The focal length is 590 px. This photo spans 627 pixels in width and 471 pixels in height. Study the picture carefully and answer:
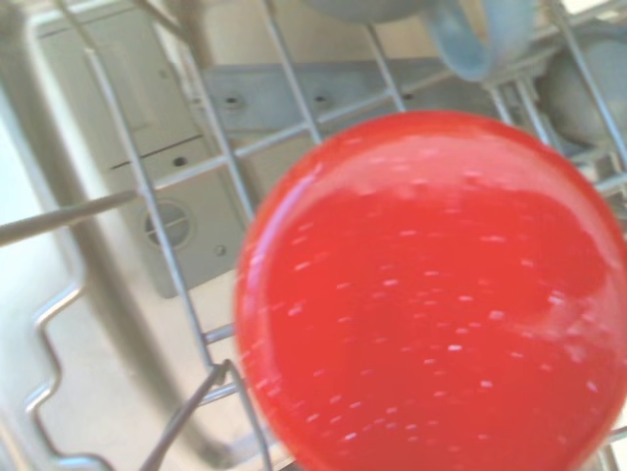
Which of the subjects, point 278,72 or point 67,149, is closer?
point 278,72

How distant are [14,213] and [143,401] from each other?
0.168 m

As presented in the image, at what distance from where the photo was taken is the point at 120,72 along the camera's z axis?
42.7cm

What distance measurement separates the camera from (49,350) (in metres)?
0.435

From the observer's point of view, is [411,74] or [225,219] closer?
[411,74]

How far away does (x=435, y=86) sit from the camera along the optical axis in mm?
233

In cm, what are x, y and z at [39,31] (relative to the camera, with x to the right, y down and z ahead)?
(-20.0, -14.7, 42.0)

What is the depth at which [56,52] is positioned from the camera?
0.422 metres

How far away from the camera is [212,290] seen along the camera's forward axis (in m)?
0.458

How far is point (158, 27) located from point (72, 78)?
7.1 cm

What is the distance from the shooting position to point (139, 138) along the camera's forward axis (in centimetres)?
43.4

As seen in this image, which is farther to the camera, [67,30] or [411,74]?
[67,30]

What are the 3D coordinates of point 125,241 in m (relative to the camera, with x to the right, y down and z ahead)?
(-0.147, 0.002, 0.442)

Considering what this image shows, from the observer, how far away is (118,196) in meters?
0.199

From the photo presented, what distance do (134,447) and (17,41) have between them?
1.015ft

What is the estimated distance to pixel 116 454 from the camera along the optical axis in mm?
451

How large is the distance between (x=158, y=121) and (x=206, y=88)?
0.753ft

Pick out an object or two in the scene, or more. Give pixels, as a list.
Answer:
- glossy red ceramic mug [431, 294]
